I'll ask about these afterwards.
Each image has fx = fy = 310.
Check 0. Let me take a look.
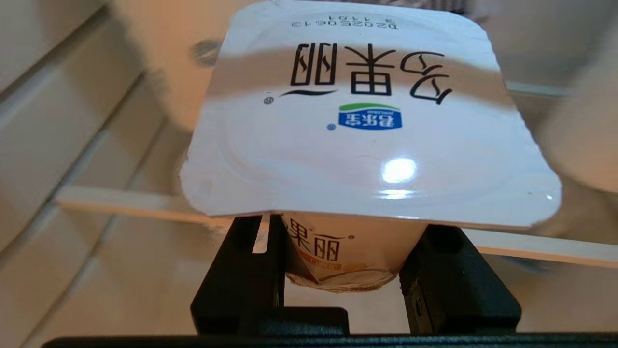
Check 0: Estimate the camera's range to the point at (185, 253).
~26.2 cm
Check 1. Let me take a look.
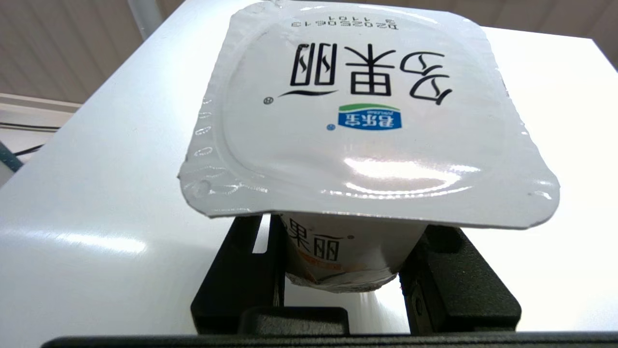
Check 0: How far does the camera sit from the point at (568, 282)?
~21.3 cm
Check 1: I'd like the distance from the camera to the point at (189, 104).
~22.0 cm
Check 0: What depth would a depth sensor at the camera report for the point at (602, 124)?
~12.7 cm
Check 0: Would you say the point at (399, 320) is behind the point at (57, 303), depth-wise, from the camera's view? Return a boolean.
True
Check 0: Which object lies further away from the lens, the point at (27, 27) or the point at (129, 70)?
The point at (129, 70)
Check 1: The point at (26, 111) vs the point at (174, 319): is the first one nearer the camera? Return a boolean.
False
